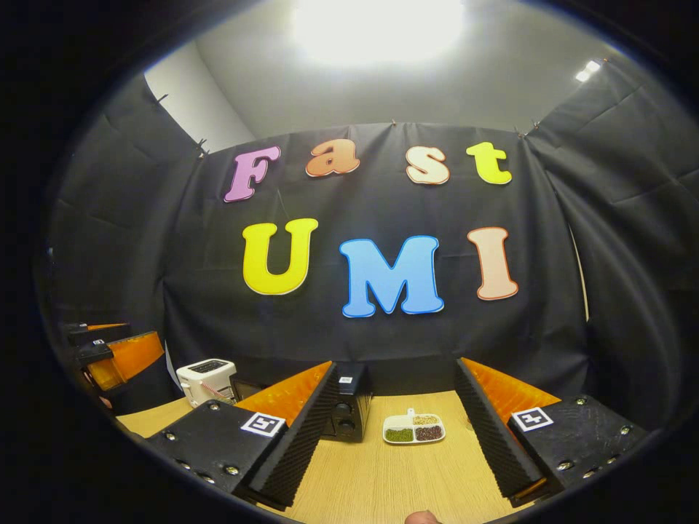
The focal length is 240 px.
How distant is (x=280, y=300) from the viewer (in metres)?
0.784

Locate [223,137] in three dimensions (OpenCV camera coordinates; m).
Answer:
(-1.553, -1.610, 2.028)

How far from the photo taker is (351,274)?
764 mm

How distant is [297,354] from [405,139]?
1.097m

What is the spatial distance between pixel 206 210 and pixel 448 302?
1.090 m

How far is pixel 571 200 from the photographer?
56.5 centimetres

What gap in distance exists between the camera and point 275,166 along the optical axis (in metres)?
0.945

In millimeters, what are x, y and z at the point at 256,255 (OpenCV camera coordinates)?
(-351, -30, 828)

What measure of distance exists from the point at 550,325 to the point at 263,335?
41.43 inches

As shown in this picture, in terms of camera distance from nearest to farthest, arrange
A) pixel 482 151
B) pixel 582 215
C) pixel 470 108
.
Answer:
pixel 582 215 → pixel 482 151 → pixel 470 108

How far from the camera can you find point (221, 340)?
2.591ft

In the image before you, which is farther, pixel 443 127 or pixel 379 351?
pixel 443 127

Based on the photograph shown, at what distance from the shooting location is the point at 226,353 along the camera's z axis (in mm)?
782

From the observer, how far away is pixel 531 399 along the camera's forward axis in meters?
0.066

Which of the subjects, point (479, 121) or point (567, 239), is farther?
point (479, 121)

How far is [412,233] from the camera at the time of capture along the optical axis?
2.509 feet

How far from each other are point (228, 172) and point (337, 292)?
0.830 meters
